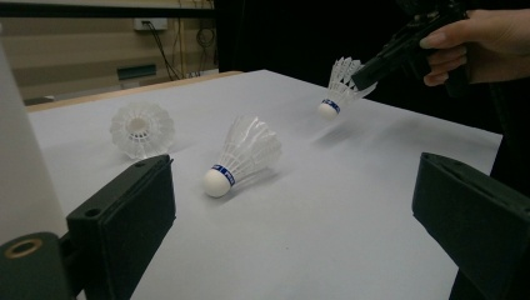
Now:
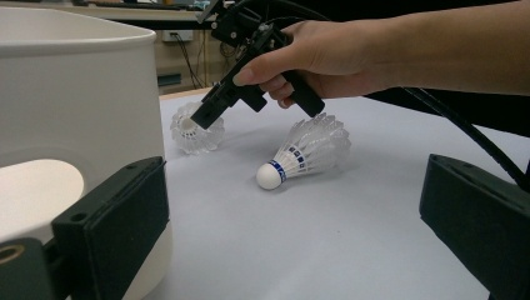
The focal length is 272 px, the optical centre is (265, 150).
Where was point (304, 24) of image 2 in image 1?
moved
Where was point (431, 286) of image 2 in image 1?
out of view
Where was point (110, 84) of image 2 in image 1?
out of view
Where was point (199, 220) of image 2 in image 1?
hidden
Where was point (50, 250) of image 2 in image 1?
on the gripper
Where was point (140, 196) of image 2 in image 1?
on the gripper
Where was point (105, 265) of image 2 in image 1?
on the gripper
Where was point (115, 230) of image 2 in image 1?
on the gripper
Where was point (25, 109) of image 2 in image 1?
out of view
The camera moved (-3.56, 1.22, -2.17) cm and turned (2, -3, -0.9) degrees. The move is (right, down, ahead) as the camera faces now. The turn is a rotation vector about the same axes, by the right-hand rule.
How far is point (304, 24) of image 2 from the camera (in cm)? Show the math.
Match in image 1: it moved, so can't triangulate
Depth ≈ 27.6 cm
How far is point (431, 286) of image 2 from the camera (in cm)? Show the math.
Match in image 1: out of view, so can't triangulate
Depth ≈ 18.3 cm
